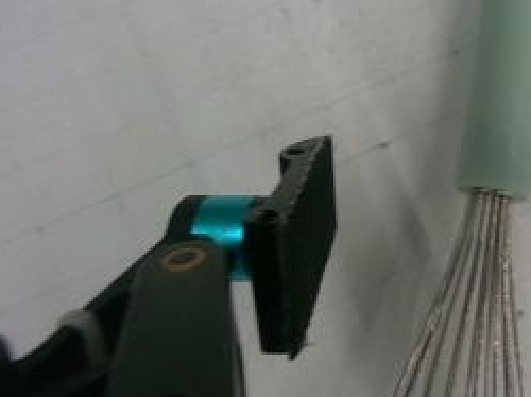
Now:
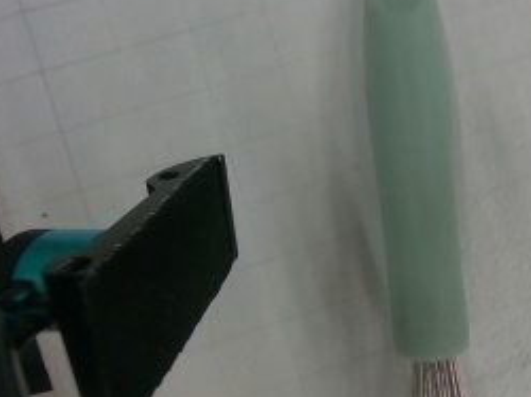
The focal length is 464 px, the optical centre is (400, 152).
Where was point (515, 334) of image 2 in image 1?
out of view
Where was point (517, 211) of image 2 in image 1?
out of view
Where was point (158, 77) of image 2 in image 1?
out of view
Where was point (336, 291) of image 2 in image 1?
out of view
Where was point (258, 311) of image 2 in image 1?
out of view
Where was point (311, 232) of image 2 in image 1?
out of view
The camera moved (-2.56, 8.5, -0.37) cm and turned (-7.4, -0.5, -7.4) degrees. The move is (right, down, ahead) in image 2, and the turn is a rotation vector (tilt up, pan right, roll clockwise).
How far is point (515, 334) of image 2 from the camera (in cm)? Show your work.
In image 1: out of view, so can't triangulate
Depth by eye: about 15.1 cm
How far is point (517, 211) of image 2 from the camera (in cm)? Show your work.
In image 1: out of view, so can't triangulate
Depth by eye: about 15.3 cm
